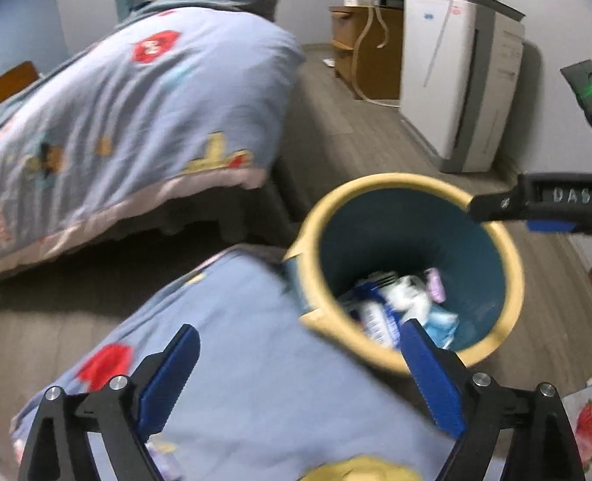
Query: I need the actual distance from the spot at (185,83) to the spot at (477,116), not the on-screen one. Report lengths in inches. A rough figure will do. Leave out the unit.
Result: 30
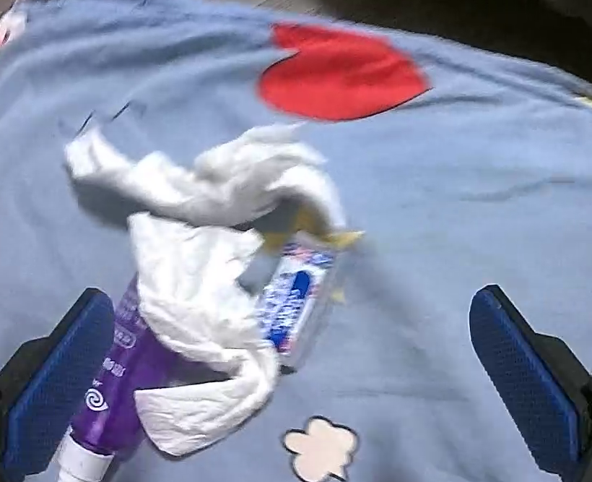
Query: I need the actual distance from the spot at (564,405) to the spot at (206,168), not the on-screen one. Report lengths in inches. A rough figure will do. Leave out the unit.
Result: 6
